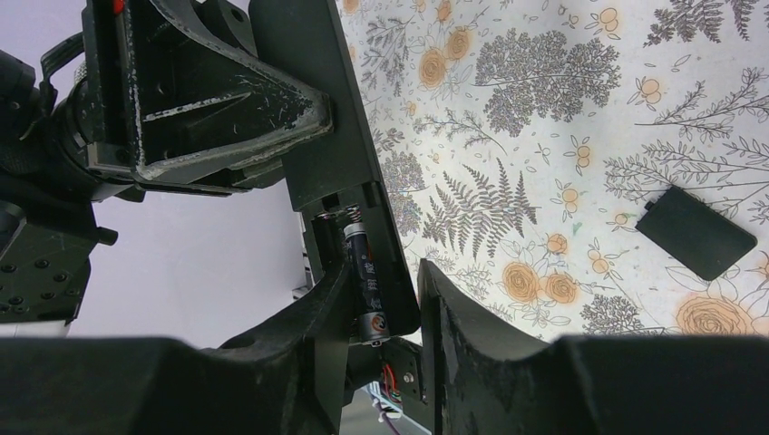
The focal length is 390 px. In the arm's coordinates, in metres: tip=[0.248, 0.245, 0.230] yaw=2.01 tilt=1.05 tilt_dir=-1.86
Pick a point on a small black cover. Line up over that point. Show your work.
Small black cover: at (705, 242)
Where the gripper would land: (638, 196)
Offset right in the picture ≈ 0.045 m
Offset up in the picture ≈ -0.023 m
Picture right, in the arm's axes = (cos(yaw), sin(yaw)) = (cos(2.01), sin(2.01)) = (-0.425, 0.905)
Picture up, in the arm's axes = (-sin(yaw), cos(yaw)) = (-0.905, -0.425)
Move = offset right * picture right + offset up * picture up = 0.045 * (-0.425, 0.905) + (-0.023) * (-0.905, -0.425) = (0.002, 0.050) m
Target = tip + move = (0.248, 0.245) + (0.002, 0.050) = (0.250, 0.295) m
Length of the move = sqrt(0.002^2 + 0.050^2) = 0.050 m
Already lined up (within 0.02 m)? 0.050 >= 0.02, so no
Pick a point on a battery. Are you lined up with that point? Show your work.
Battery: at (372, 321)
Where the gripper would land: (638, 196)
Offset right in the picture ≈ 0.011 m, after correcting for the viewing angle (in raw pixels, the point is left of the landing spot)
Offset up in the picture ≈ -0.013 m
Picture right, in the arm's axes = (cos(yaw), sin(yaw)) = (cos(2.01), sin(2.01)) = (-0.425, 0.905)
Picture up, in the arm's axes = (-sin(yaw), cos(yaw)) = (-0.905, -0.425)
Move = offset right * picture right + offset up * picture up = 0.011 * (-0.425, 0.905) + (-0.013) * (-0.905, -0.425) = (0.007, 0.015) m
Target = tip + move = (0.248, 0.245) + (0.007, 0.015) = (0.255, 0.260) m
Length of the move = sqrt(0.007^2 + 0.015^2) = 0.017 m
Lined up (within 0.02 m)? 0.017 < 0.02, so yes
